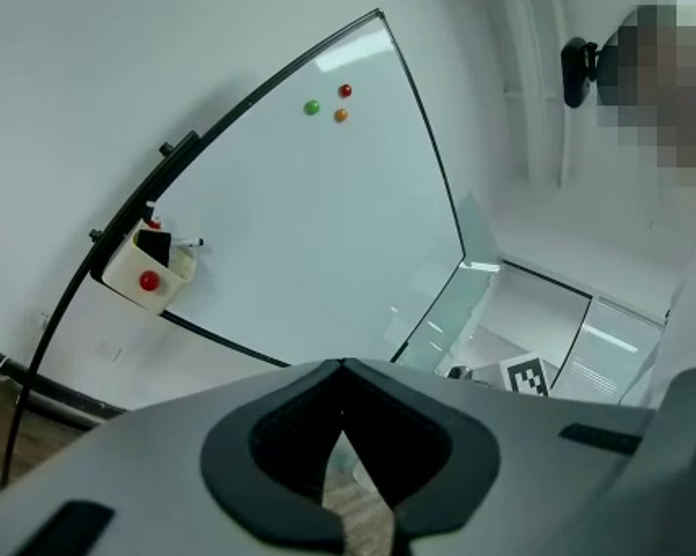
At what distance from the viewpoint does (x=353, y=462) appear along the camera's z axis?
67.83 inches

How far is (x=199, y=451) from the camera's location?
0.05 metres

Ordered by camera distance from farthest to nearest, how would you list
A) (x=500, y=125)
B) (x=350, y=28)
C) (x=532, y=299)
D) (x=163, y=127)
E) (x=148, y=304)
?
(x=532, y=299), (x=500, y=125), (x=163, y=127), (x=350, y=28), (x=148, y=304)

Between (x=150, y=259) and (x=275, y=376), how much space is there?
1.120ft

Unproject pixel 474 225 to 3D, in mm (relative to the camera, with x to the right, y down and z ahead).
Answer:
(934, -371, 1684)

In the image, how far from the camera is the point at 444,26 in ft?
3.09

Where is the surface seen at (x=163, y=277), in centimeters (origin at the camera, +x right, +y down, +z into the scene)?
(-28.5, 0.6, 32.5)

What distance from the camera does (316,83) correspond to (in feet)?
1.39

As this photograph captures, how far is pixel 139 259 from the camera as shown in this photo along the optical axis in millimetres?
291

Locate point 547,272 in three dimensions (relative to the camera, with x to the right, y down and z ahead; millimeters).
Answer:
(1760, -3, 1869)

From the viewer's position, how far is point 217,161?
38.4 centimetres

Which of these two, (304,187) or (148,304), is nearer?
(148,304)

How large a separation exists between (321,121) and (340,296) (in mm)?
491

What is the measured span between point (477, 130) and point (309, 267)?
169.6 centimetres

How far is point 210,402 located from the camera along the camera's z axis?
0.07 m

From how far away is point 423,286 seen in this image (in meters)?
1.06

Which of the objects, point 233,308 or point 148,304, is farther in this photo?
point 233,308

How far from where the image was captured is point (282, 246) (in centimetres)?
55.1

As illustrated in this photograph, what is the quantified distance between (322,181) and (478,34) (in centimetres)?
185.6

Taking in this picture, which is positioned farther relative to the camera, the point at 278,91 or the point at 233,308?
the point at 233,308

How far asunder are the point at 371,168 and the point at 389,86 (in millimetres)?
230

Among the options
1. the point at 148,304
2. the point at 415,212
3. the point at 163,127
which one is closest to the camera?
the point at 148,304

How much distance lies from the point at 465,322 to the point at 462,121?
150.8cm
